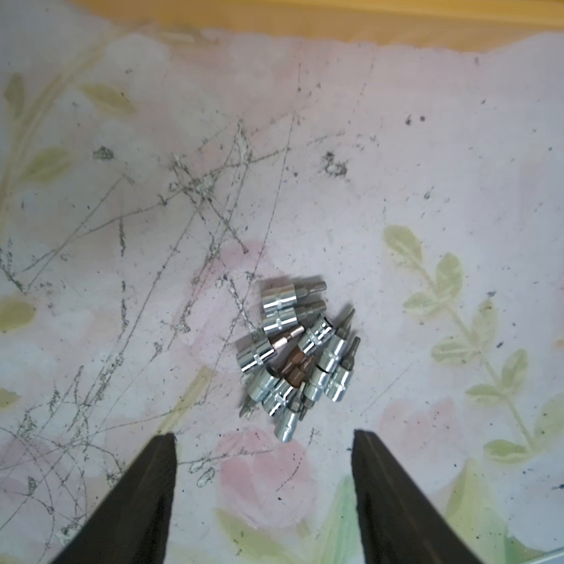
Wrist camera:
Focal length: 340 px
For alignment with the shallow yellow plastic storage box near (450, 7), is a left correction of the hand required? No
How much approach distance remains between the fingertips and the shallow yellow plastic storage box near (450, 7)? Roughly 4.6 centimeters ahead of the tips.
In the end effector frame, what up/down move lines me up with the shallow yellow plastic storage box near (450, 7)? I'd say 10.4 centimeters up.
